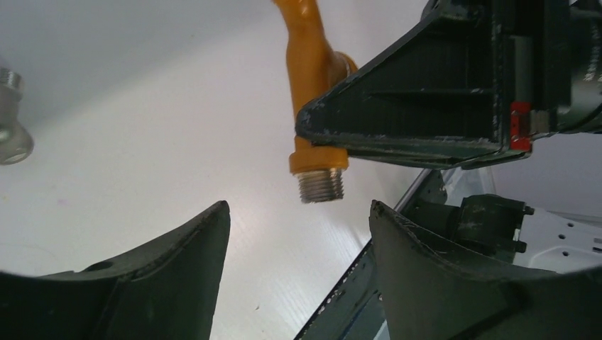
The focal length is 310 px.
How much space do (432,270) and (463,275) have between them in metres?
0.01

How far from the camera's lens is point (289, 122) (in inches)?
12.67

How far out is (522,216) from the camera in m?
0.36

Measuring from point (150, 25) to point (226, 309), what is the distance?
0.25 metres

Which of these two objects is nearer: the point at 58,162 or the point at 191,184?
the point at 58,162

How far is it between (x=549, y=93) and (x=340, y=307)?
0.34 metres

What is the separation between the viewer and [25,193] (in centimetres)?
19.2

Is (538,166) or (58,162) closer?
(58,162)

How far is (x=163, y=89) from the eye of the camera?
241 millimetres

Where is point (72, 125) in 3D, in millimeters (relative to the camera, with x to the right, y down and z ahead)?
(-156, -31, 205)

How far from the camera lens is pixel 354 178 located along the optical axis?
1.292ft

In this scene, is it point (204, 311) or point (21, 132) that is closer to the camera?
point (204, 311)

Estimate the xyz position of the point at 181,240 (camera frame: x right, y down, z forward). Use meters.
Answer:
(-0.038, 0.022, 0.094)

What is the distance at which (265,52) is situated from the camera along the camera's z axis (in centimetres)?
29.9

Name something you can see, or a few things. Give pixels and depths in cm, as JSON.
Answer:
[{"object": "tap", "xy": [312, 85], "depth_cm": 14.0}]

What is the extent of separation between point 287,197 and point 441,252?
0.25 m

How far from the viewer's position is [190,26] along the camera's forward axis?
25.2 cm

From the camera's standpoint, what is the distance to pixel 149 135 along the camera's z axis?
23.6 centimetres
